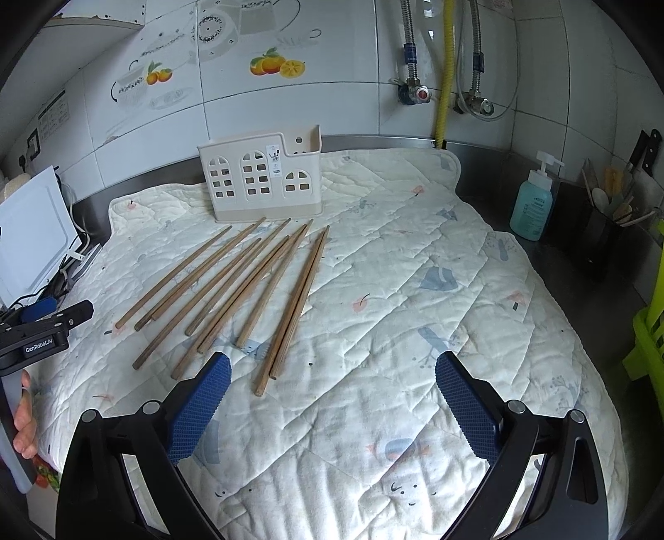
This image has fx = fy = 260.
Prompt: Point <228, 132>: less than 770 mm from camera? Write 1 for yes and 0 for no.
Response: 1

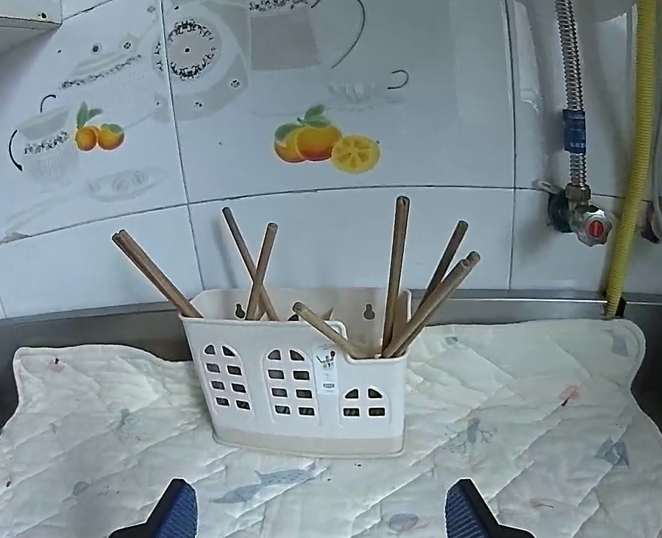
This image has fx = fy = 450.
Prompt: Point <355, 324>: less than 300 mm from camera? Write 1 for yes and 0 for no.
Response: 0

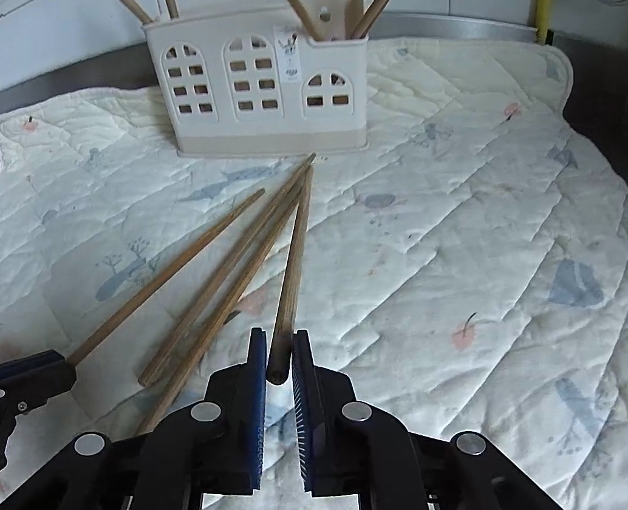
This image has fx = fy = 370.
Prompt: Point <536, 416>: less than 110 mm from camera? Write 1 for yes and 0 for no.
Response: 0

